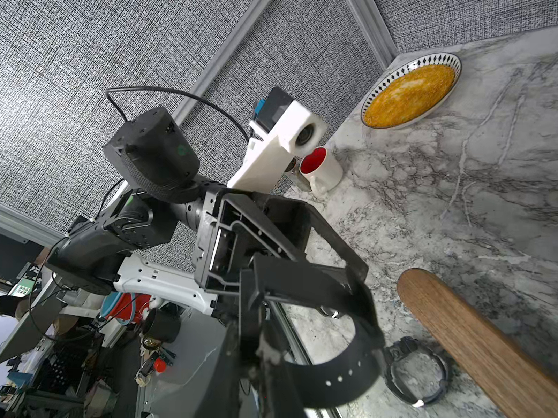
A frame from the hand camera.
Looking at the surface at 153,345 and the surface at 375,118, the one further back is the surface at 153,345.
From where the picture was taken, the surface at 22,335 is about 67.5 cm away.
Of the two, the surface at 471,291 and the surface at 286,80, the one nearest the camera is the surface at 471,291.
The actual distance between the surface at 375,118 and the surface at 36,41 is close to 80.1 cm.
